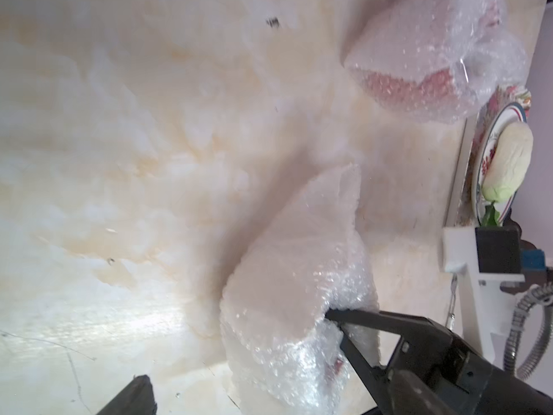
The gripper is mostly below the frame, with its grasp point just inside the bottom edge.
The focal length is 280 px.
### Current distance from fingertips to the bubble wrap at (431, 57) (cm)?
23.8 centimeters

